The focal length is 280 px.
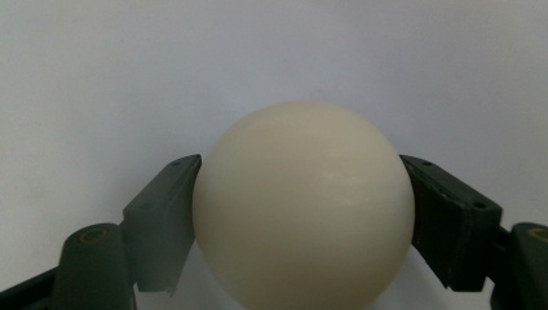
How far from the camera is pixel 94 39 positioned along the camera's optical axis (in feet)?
0.402

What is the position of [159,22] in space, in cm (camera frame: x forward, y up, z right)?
(12.2, 5.8, -5.0)

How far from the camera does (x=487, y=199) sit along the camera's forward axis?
6.8 centimetres

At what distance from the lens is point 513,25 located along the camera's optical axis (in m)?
0.117

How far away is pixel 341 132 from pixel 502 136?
8.3 centimetres

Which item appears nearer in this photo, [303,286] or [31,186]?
[303,286]

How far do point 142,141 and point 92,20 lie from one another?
0.060m

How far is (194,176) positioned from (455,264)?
75 mm

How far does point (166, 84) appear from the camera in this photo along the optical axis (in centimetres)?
12.0

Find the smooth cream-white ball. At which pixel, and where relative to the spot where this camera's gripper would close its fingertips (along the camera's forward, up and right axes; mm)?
(304,207), offset (-42, -7, -1)

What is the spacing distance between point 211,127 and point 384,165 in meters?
0.071

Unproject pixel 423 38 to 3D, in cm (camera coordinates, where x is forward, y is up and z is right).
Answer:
(11.8, 4.9, 6.3)

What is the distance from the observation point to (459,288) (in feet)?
0.230

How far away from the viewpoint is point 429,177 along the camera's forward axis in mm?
79

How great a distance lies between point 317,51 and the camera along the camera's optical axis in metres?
0.119

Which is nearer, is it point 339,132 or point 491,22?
point 339,132

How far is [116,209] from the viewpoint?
0.116 m
